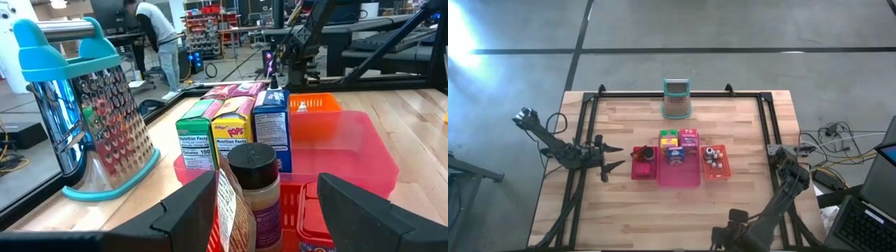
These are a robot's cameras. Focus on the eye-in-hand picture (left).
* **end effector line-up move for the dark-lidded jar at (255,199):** 0.3 centimetres left; 5.1 centimetres down
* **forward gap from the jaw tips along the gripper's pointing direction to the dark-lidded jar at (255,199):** 6.3 centimetres
